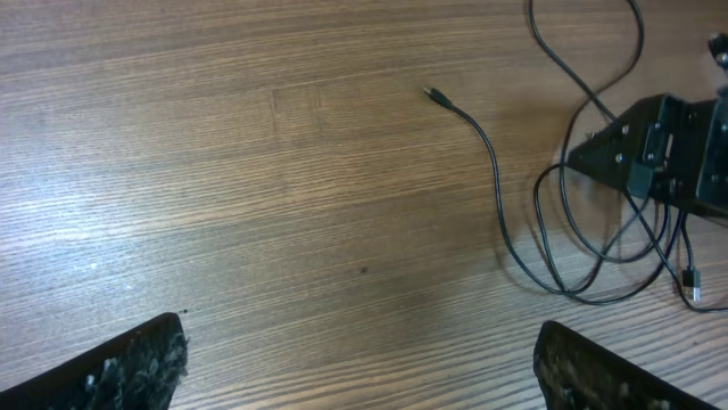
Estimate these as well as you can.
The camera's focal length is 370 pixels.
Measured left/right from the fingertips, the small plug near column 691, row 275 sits 12.5in right.
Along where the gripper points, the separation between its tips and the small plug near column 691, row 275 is 8.6in.
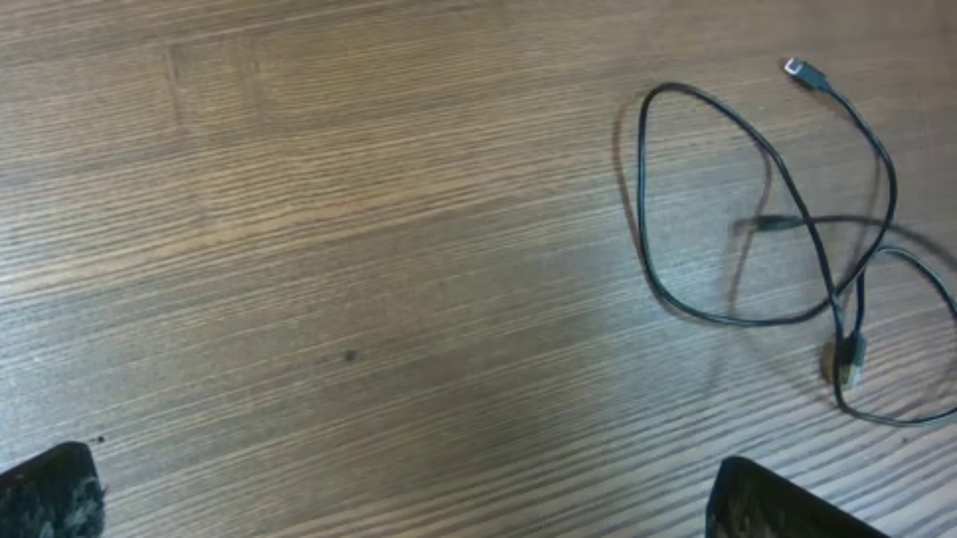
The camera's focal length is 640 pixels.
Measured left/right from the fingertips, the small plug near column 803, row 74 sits 9.2in right.
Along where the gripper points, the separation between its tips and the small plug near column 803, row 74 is 12.6in.
